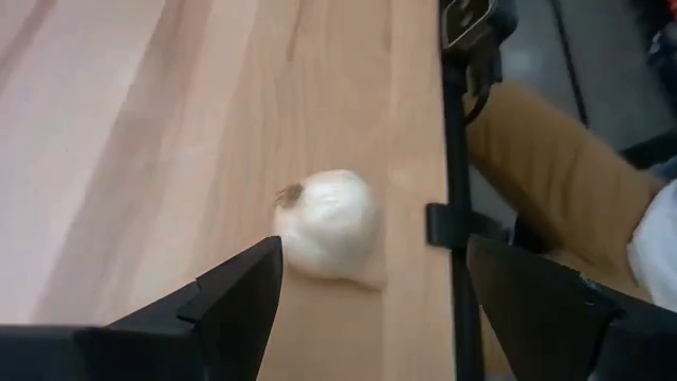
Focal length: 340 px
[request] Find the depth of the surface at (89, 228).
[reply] About 5 inches.
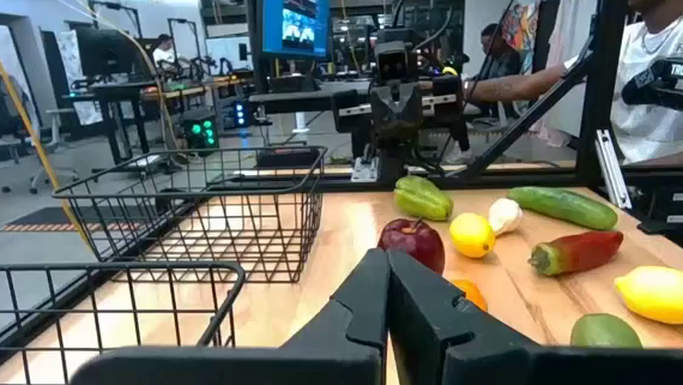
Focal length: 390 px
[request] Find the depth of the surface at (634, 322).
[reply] About 14 inches.
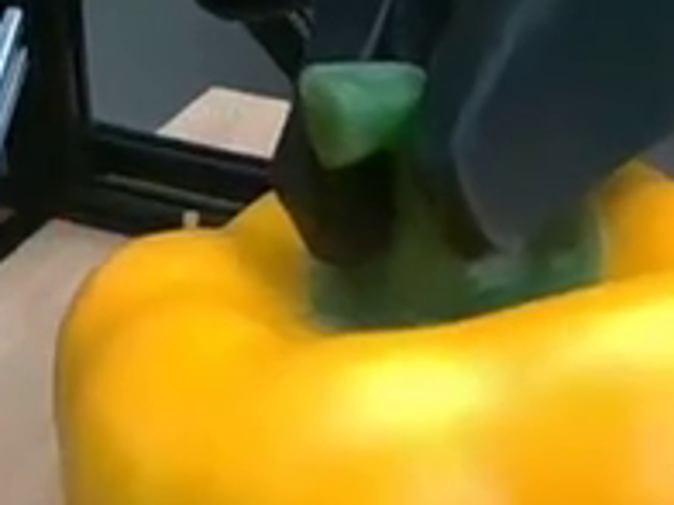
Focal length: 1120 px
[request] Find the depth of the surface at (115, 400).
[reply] About 3 inches.
